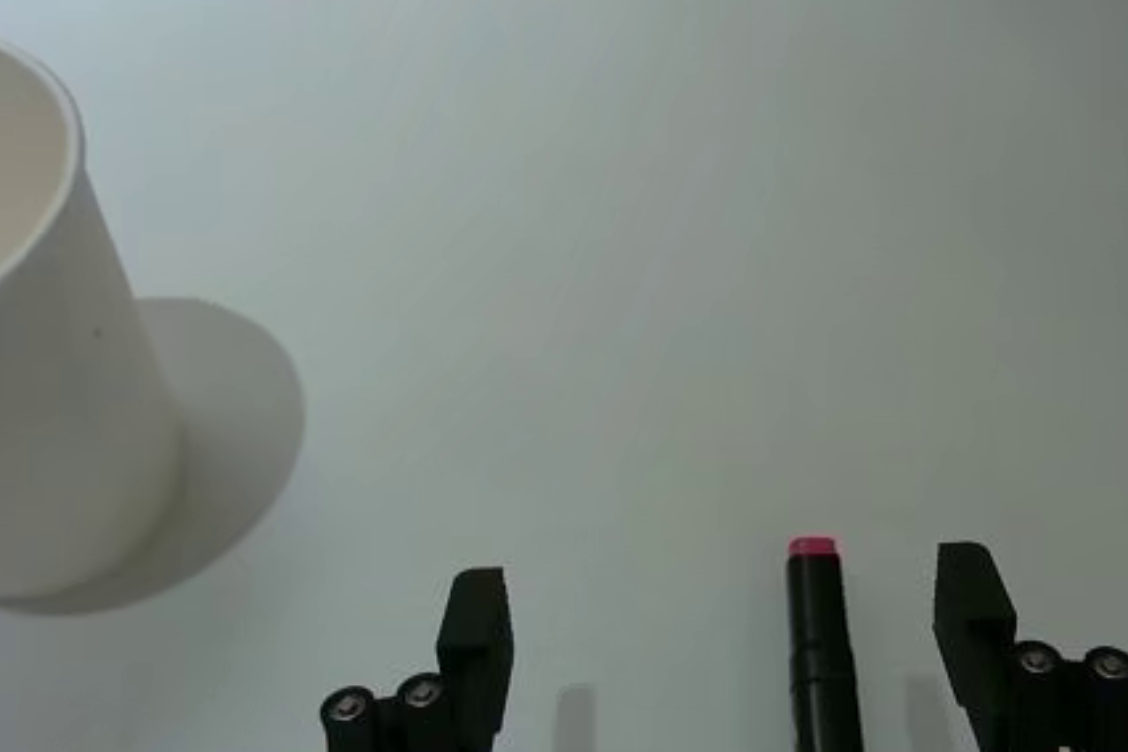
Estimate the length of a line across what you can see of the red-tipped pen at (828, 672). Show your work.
Actual size ≈ 1.5 cm
Endpoints: (789, 675), (852, 671)
Apparent size = √((852 - 789)² + (675 - 671)²) = 63 px
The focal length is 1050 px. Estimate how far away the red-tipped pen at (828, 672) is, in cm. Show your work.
Distance from the camera = focal length × actual size / apparent size = 1050 × 1.5 / 63 = 25.0 cm
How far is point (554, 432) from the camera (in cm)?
30.0
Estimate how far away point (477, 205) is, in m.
0.343
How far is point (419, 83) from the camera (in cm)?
37.3
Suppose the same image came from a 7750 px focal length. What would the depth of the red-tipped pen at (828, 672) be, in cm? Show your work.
Distance from the camera = focal length × actual size / apparent size = 7750 × 1.5 / 63 = 184.5 cm
